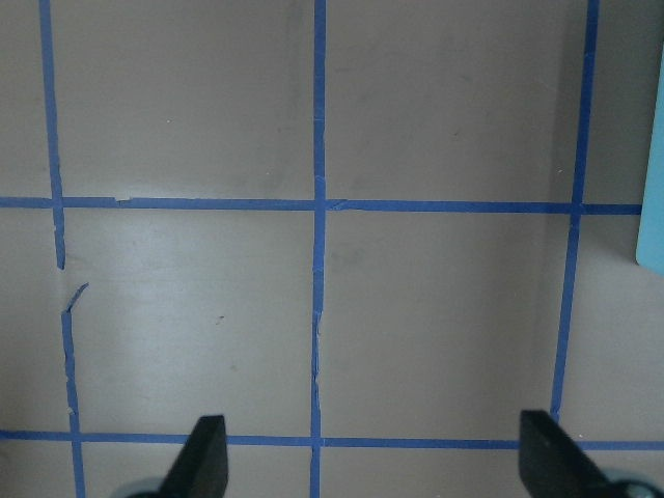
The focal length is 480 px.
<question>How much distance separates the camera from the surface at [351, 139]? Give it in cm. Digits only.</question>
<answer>43.9</answer>
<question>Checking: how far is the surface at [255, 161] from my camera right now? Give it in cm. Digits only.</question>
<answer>44.4</answer>
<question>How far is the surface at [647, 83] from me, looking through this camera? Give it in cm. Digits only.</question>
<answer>42.8</answer>
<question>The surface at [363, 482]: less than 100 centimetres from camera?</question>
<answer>yes</answer>
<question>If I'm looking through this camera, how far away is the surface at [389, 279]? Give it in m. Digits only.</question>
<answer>0.462</answer>
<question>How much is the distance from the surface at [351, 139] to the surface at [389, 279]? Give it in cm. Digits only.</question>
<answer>13.7</answer>
